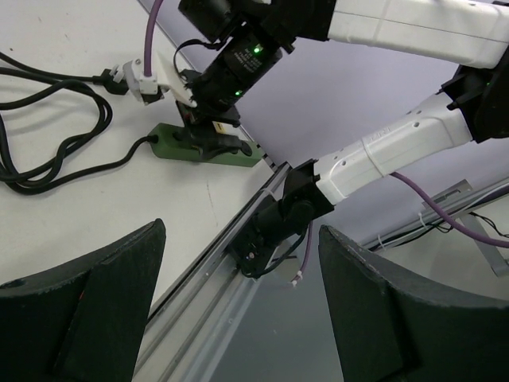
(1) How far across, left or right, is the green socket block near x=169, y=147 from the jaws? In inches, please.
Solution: 4.8 left
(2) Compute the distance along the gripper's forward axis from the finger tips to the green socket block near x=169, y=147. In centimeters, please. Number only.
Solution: 26.0
